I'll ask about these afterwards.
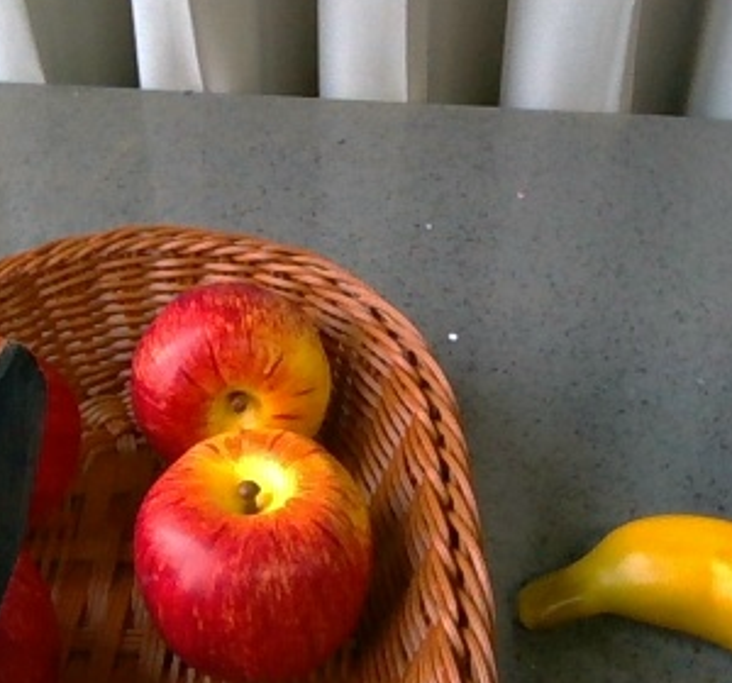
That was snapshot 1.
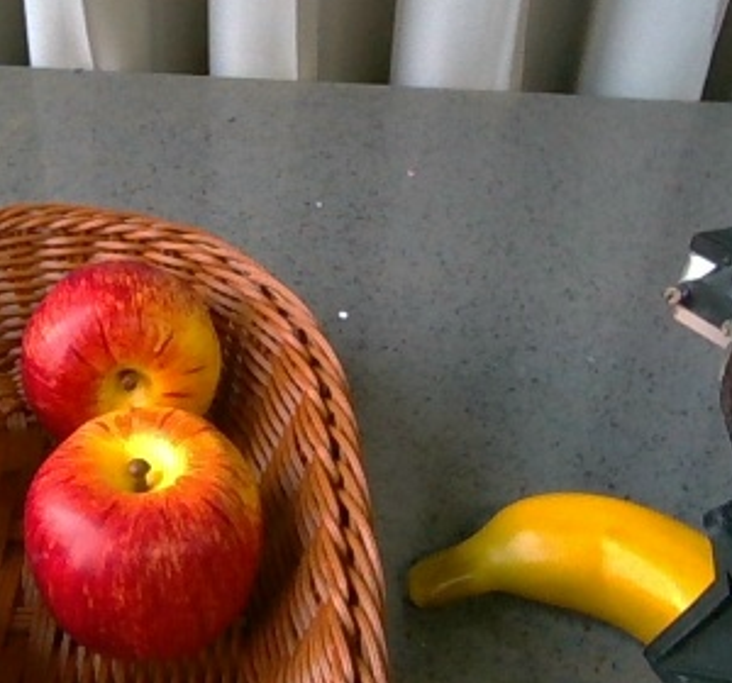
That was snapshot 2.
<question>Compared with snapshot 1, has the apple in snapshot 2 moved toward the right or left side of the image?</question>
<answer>Left.</answer>
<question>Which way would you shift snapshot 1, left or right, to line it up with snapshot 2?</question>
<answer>Left.</answer>
